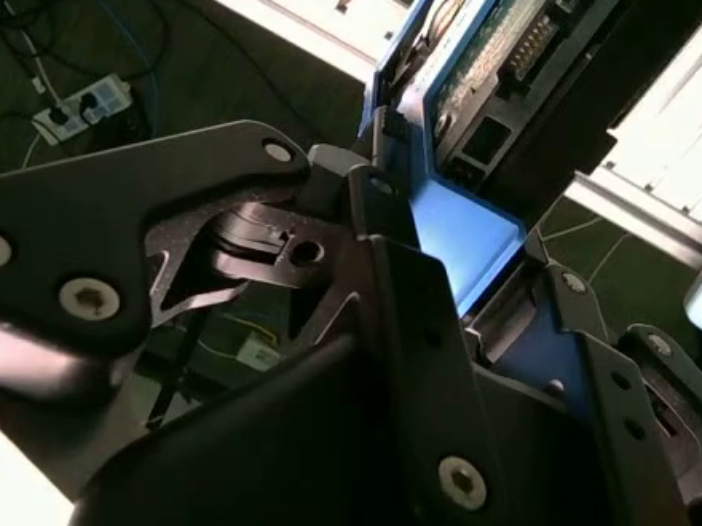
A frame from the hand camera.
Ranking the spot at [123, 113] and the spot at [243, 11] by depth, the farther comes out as the spot at [123, 113].
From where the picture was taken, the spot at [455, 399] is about 3.0 inches away.
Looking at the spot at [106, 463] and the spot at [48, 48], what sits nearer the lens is the spot at [106, 463].
